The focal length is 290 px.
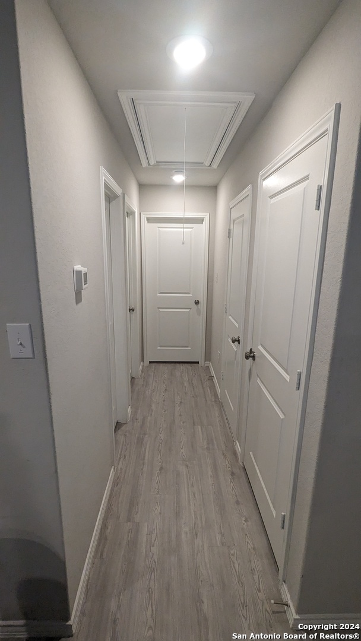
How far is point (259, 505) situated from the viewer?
1.76 metres

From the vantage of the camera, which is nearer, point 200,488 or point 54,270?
point 54,270

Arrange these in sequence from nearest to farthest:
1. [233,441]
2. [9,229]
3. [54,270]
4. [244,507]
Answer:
[9,229] → [54,270] → [244,507] → [233,441]

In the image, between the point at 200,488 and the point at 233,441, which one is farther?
the point at 233,441

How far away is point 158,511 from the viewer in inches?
69.7

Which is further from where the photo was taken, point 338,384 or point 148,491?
point 148,491

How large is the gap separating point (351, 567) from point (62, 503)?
1.18m

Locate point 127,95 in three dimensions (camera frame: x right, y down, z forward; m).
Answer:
(-0.27, -1.17, 1.50)

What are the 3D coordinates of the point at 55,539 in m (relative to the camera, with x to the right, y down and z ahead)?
(-0.48, 0.84, 1.11)

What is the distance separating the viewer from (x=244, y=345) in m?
2.09

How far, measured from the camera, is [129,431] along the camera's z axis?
2539 millimetres

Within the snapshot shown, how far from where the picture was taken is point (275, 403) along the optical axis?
1.50 meters

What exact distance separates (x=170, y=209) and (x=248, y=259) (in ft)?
6.41

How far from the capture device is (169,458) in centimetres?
222

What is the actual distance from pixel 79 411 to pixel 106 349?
1.88 ft

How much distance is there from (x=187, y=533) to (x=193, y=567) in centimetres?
19

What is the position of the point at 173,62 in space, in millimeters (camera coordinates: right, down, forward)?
(-32, -1120, 1252)

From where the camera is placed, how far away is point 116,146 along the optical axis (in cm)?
212

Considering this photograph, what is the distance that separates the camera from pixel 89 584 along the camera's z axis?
54.0 inches

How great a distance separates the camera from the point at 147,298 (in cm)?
388

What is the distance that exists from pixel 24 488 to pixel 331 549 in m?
1.21

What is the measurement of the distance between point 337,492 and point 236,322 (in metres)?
1.48

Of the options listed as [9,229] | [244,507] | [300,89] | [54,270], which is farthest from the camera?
[244,507]
